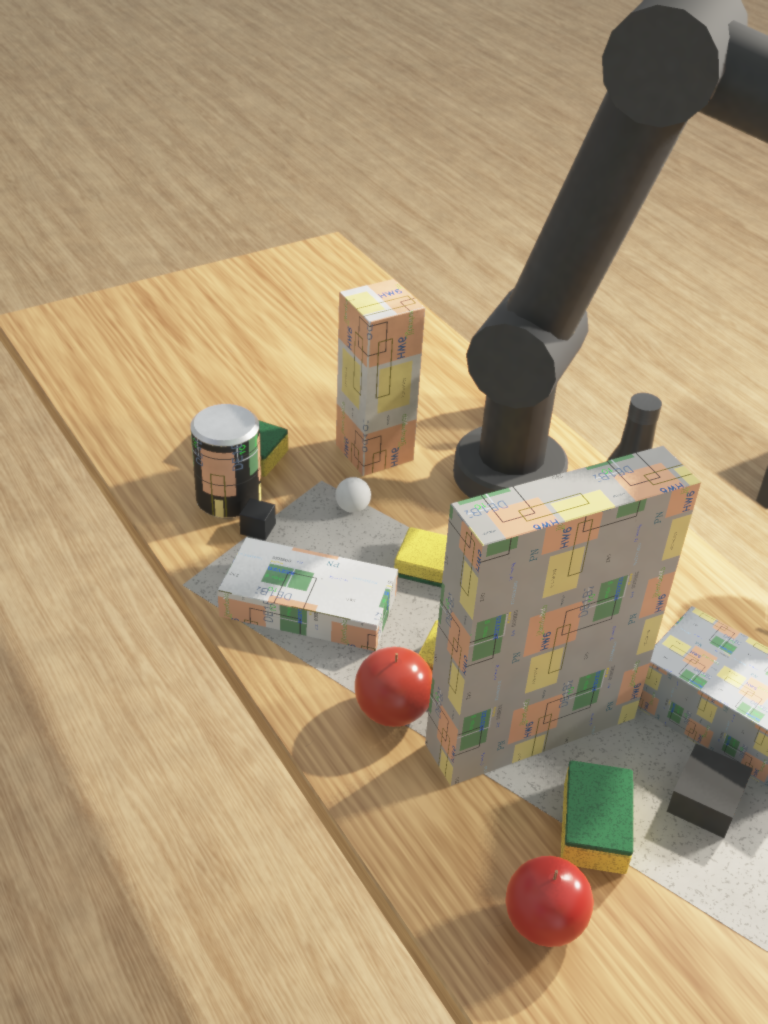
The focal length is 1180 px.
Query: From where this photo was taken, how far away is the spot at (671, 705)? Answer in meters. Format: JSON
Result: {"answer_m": 1.104}
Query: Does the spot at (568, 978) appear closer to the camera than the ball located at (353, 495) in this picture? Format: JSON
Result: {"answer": true}
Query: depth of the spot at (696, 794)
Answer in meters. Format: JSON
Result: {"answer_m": 1.026}
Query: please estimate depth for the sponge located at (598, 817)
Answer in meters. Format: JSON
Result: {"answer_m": 1.000}
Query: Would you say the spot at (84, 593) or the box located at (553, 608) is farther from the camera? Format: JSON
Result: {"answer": "spot at (84, 593)"}
